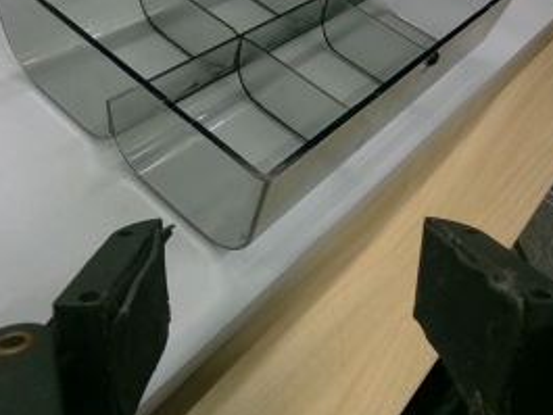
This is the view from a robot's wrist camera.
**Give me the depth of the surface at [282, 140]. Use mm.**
184

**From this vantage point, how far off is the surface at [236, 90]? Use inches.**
8

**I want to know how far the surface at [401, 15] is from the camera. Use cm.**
25

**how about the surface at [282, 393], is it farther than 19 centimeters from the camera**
no

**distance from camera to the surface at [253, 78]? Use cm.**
20

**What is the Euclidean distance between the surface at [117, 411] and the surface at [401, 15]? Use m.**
0.25

